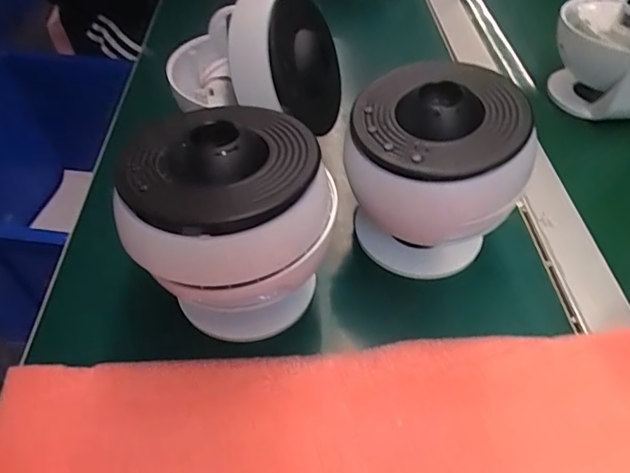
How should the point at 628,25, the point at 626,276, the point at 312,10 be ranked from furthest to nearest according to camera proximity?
the point at 626,276, the point at 628,25, the point at 312,10

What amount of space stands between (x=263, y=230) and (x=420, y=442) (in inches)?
5.51

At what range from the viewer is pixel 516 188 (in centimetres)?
28.5

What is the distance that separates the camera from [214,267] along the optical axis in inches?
9.30

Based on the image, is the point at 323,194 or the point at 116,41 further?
the point at 116,41

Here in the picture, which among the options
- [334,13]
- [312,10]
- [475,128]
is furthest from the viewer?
[334,13]

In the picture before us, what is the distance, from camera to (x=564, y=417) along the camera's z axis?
269 millimetres

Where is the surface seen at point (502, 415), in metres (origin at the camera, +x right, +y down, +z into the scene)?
(0.102, 0.098, 0.270)

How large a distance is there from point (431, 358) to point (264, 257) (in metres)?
0.124

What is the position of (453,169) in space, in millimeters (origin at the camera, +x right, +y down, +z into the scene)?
(74, -36, 265)

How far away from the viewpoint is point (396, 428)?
0.877ft

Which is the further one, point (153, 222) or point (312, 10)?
point (312, 10)

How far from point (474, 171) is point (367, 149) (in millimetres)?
59

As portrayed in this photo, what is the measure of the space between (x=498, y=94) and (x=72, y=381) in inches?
11.76

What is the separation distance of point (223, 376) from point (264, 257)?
0.092 metres

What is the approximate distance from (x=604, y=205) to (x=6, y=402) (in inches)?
20.35

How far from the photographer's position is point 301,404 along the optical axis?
0.907 ft

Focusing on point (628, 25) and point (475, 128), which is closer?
point (475, 128)

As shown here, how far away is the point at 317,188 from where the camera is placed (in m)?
0.256

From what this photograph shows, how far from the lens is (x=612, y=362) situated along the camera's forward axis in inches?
11.43

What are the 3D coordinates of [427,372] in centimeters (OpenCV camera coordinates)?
(6.5, 7.9, 28.6)

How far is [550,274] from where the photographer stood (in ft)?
1.162

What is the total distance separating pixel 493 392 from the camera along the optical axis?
27.8 cm
